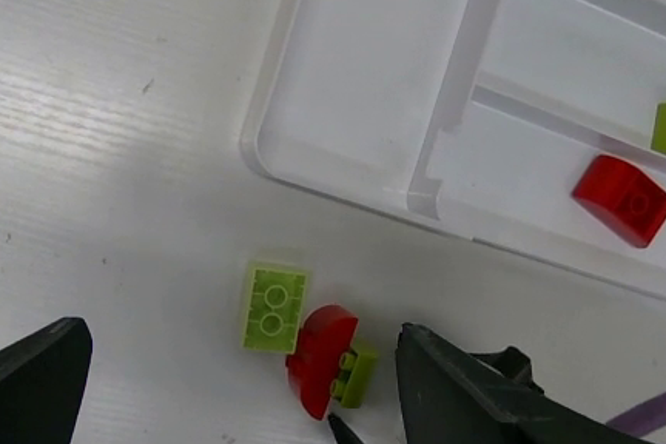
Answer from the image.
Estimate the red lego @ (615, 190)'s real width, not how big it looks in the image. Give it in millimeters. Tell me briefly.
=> Width-wise, the red lego @ (615, 190) comes in at 36 mm.
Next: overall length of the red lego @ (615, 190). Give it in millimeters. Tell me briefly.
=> Taking its longest dimension, the red lego @ (615, 190) measures about 58 mm.
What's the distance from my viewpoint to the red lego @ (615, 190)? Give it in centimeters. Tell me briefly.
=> The camera is separated from the red lego @ (615, 190) by 36.7 cm.
